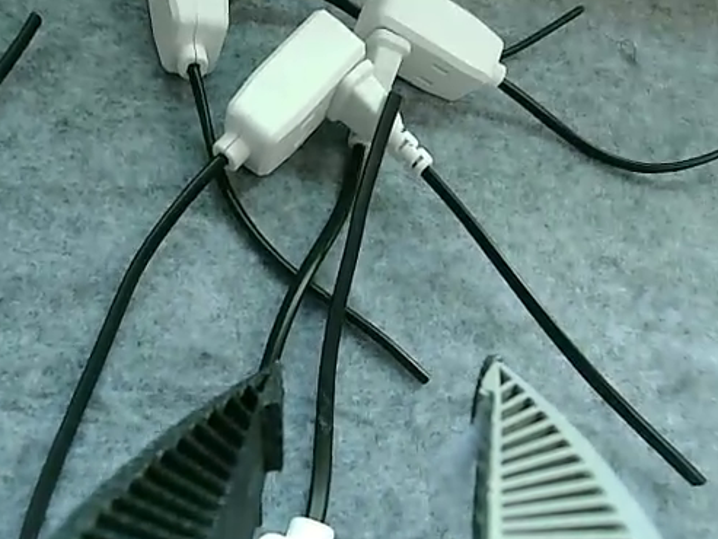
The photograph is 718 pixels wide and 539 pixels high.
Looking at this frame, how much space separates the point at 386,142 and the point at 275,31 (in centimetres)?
8.2

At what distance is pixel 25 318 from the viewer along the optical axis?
0.590ft

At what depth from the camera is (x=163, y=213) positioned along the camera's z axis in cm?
19.5

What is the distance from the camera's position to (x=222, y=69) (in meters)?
0.24

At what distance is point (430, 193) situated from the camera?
241 mm

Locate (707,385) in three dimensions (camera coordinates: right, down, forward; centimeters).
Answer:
(12.1, 4.1, 23.5)

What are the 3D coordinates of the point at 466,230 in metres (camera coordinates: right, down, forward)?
(0.038, -0.014, 0.238)

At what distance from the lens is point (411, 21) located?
0.738 ft

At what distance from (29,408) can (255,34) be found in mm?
157

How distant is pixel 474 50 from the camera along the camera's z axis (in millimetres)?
236

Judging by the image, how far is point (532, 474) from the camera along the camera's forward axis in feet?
0.33

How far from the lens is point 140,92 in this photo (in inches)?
8.98

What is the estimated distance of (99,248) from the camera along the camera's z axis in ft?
0.64

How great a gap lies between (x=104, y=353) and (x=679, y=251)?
0.704ft

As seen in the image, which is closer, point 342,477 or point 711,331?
point 342,477

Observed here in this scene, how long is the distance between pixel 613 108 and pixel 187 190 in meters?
0.19

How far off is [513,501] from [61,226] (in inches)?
6.23

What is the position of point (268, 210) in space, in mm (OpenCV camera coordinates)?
(-30, -20, 218)

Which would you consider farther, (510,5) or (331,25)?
(510,5)

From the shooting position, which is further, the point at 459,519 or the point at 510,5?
the point at 510,5

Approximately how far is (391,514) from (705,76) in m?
0.26
